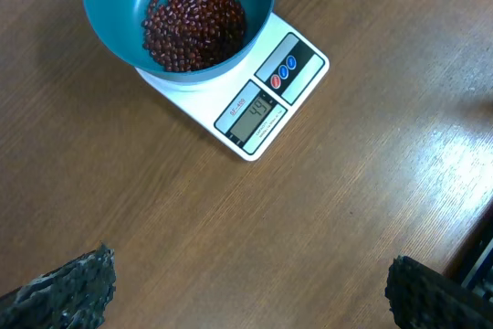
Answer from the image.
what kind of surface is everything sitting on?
It's a brown wood-grain surface, like a tabletop.
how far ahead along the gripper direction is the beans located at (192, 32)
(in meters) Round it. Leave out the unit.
0.27
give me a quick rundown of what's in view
A teal bowl holding small dark reddish-brown beans sits on a white digital kitchen scale near the top. The rest of the brown wood-look surface is mostly clear, with a bright glare on the right. Dark textured gripper fingers show at the lower left and lower right.
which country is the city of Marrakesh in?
Marrakesh is in Morocco.
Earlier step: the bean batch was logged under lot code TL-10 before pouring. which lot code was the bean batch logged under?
Lot code TL-10
